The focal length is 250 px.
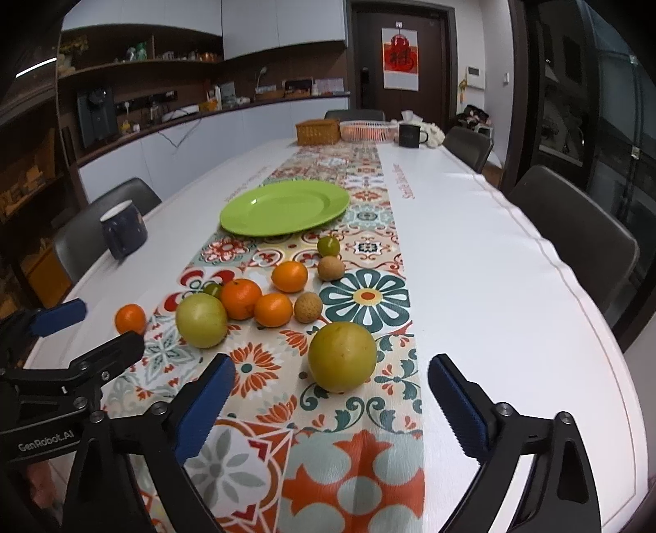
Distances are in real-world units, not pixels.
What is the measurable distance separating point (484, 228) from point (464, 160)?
21.62 inches

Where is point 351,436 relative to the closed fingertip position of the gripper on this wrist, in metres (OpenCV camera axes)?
(0.013, 0.070, 0.023)

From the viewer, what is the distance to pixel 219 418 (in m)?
0.161

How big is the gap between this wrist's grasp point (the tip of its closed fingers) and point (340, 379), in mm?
39

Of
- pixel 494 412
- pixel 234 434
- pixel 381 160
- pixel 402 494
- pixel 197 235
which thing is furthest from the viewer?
pixel 381 160

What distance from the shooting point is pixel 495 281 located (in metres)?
0.264

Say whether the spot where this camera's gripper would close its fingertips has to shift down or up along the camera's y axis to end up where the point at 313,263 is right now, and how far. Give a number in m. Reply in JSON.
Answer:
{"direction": "up", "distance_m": 0.059}

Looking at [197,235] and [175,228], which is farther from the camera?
[175,228]

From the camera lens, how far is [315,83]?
66.90 inches

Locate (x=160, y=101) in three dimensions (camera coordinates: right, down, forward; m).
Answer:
(-1.234, -1.313, 1.152)

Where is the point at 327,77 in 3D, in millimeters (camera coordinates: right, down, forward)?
(-33, -1783, 1672)

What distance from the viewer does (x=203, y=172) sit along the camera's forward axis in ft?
4.513

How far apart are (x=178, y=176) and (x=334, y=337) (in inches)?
57.39

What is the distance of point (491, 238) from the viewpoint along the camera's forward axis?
337 mm

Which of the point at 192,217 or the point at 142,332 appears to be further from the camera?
the point at 192,217

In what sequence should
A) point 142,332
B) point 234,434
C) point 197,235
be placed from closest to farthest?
point 234,434
point 142,332
point 197,235

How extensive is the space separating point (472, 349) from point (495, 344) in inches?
1.13

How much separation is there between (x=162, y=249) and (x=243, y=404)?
0.330 metres

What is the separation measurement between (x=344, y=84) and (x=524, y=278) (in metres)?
2.234

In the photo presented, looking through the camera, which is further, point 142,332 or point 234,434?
point 142,332

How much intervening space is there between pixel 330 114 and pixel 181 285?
1420mm

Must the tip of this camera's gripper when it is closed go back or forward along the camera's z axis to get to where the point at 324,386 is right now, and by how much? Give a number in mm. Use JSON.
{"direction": "forward", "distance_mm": 35}

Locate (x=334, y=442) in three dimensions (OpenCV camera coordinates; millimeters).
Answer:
(2, 109, 149)

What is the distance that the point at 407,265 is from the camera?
293 millimetres

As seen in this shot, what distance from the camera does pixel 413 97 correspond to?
72.37 inches

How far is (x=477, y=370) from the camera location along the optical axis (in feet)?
0.595

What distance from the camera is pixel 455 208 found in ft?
1.382
